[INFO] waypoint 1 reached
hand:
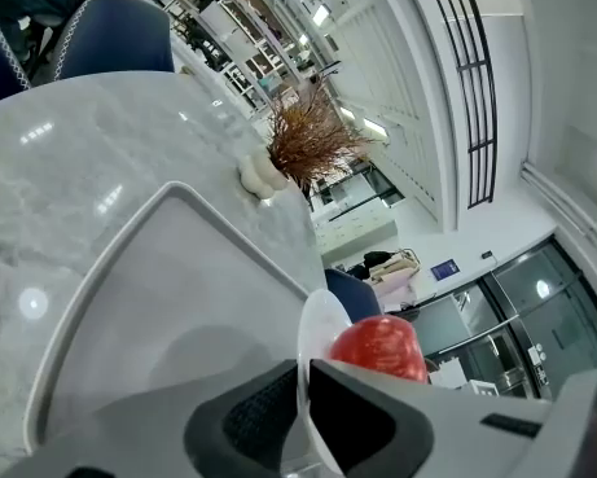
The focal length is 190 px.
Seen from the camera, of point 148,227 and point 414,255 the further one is point 414,255.
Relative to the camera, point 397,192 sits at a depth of 480 centimetres.
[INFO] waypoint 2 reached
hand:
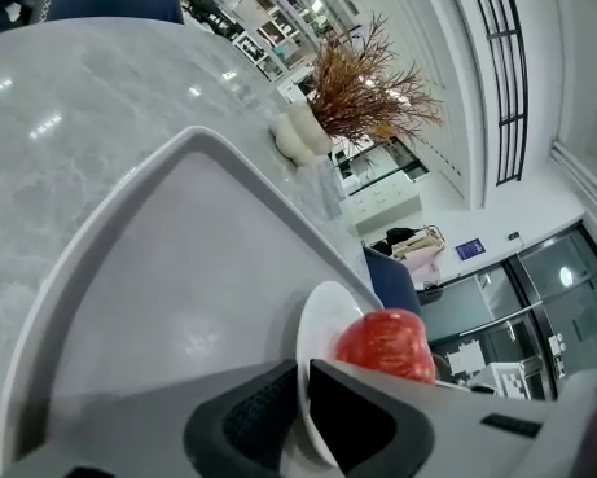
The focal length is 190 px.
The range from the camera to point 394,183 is 379 centimetres.
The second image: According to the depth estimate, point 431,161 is 388 centimetres from the camera.
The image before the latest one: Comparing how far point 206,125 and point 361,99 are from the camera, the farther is point 361,99.
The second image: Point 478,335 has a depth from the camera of 212 centimetres.
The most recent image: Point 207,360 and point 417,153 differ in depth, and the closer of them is point 207,360.
